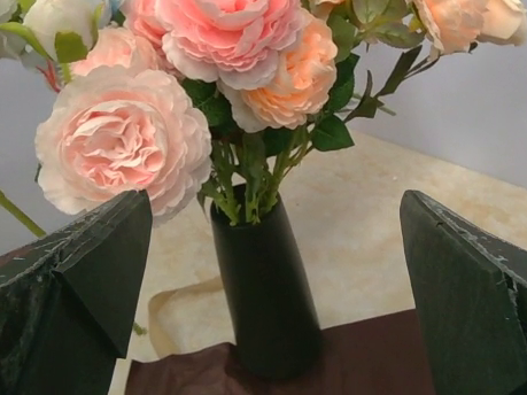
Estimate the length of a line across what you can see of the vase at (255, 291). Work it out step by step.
Actual size ≈ 8.5 cm
Endpoints: (226, 298), (307, 281)
Apparent size = sqrt((307 - 226)^2 + (298 - 281)^2) = 83 px
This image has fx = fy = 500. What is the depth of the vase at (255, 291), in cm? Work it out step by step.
Distance = focal length * actual size / apparent size = 500 * 8.5 / 83 = 51.2 cm
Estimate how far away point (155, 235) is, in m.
0.790
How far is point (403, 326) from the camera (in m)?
0.578
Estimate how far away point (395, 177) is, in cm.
83.7
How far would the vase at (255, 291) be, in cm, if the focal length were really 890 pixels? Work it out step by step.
Distance = focal length * actual size / apparent size = 890 * 8.5 / 83 = 91.1 cm
